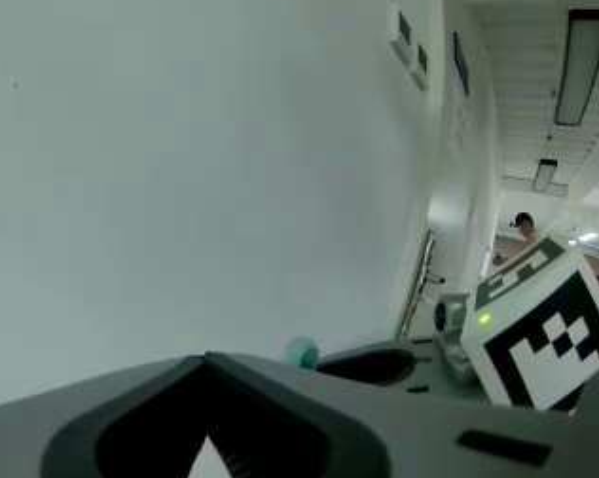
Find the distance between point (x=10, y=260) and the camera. 12cm
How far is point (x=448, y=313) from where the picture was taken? 18cm
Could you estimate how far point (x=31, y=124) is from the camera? 11cm
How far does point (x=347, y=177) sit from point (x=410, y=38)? 37cm
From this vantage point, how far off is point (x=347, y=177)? 42cm
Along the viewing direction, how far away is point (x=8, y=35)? 8cm
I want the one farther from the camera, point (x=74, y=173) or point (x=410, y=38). Point (x=410, y=38)
